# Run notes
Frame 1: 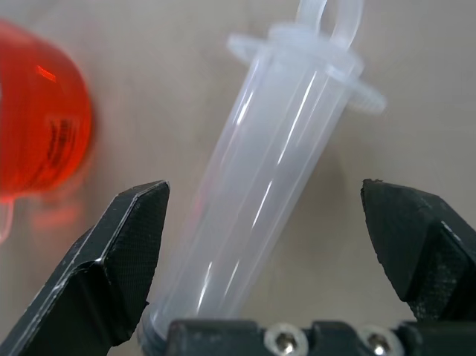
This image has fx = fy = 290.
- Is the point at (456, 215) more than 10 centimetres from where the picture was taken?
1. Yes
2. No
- 2
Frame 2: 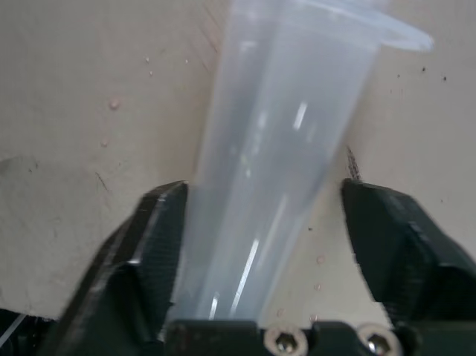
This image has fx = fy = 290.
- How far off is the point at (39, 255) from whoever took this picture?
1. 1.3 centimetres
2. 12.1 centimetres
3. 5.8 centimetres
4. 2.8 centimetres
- 2
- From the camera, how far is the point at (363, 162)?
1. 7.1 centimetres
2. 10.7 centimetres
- 2
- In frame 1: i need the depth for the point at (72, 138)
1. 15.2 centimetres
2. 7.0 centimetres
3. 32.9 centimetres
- 1
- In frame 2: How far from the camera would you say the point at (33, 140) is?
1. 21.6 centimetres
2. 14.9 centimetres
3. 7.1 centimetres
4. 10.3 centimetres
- 4
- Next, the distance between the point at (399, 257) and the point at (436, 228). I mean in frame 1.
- 1.6 centimetres
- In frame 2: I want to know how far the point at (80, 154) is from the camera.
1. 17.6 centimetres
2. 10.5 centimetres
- 2
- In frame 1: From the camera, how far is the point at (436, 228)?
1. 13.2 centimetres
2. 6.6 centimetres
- 2
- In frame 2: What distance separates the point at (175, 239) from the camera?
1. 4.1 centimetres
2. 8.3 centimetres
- 2
